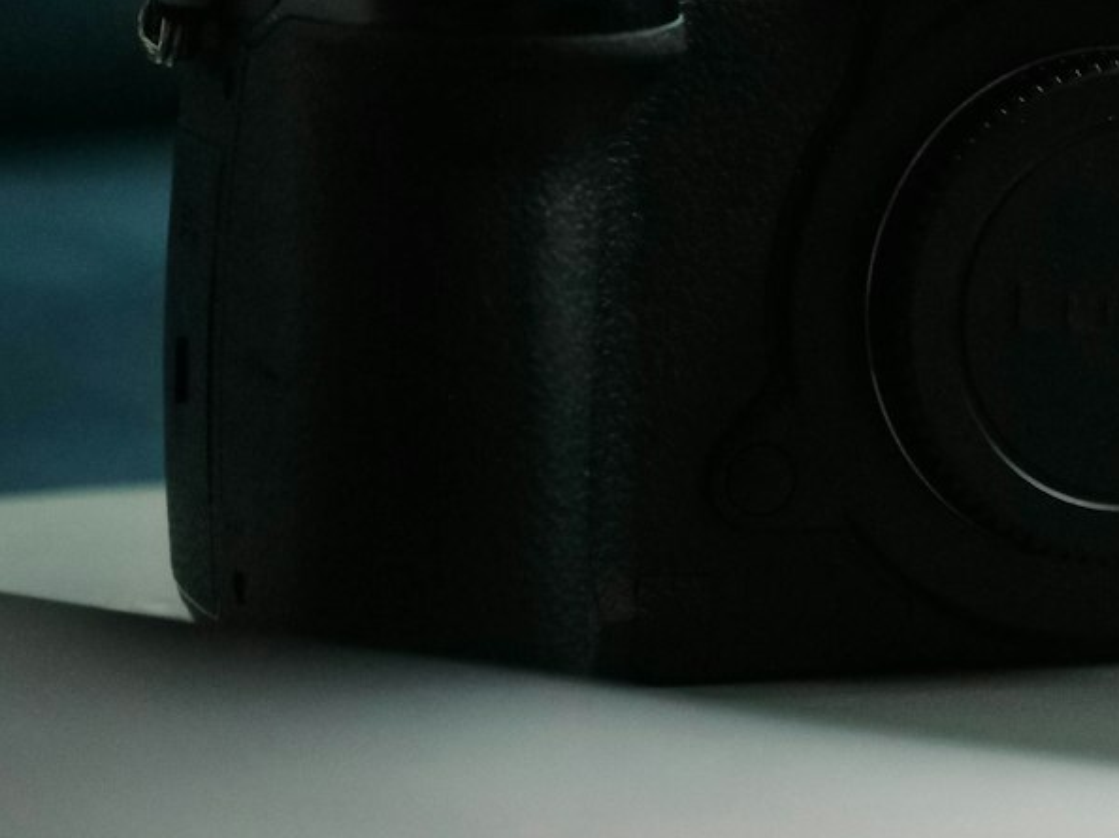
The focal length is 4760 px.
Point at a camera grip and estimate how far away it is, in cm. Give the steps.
Pixel: (402, 341)
Opposite edges: (398, 31), (407, 648)
Apparent size = sqrt((407 - 398)**2 + (648 - 31)**2) = 617 px
Real size ~ 6.1 cm
Distance = focal length * real size / apparent size = 4760 * 6.1 / 617 = 47.1 cm
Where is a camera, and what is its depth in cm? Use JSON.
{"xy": [826, 215], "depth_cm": 48.2}
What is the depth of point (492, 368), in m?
0.470
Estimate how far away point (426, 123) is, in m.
0.467
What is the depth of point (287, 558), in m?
0.473
